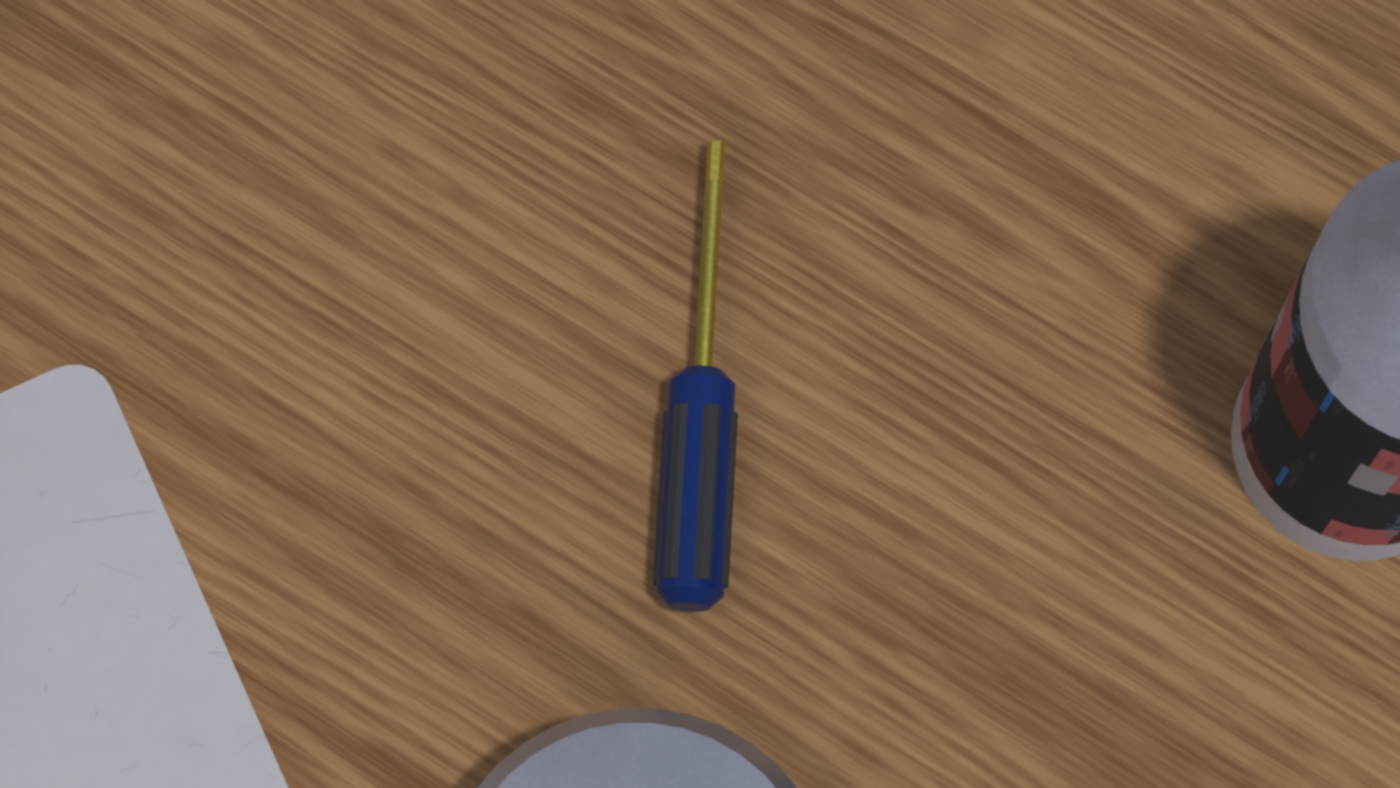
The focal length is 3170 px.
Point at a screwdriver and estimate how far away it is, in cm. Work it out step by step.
Location: (698, 446)
Edge pixels: (689, 611), (715, 140)
Apparent span = sqrt((715 - 689)^2 + (611 - 140)^2) = 472 px
Actual span ≈ 11.3 cm
Depth = focal length * actual span / apparent span = 3170 * 11.3 / 472 = 75.9 cm
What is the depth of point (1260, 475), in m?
0.707
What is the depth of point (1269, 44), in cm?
75.6
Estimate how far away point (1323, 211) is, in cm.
74.4
